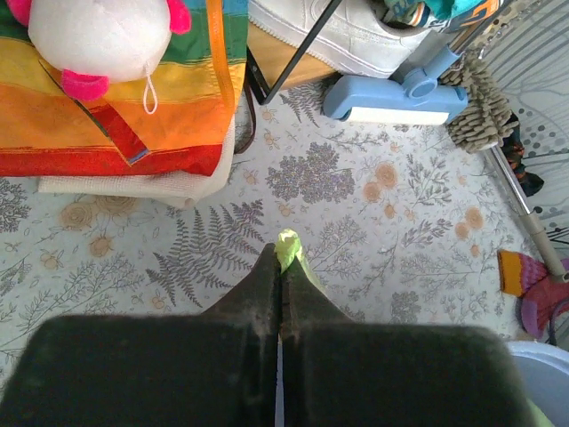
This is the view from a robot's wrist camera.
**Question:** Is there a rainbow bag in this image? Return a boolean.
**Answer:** true

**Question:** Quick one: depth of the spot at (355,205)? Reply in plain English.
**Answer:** 19.1 inches.

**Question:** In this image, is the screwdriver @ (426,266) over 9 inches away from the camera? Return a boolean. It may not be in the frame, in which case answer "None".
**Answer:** None

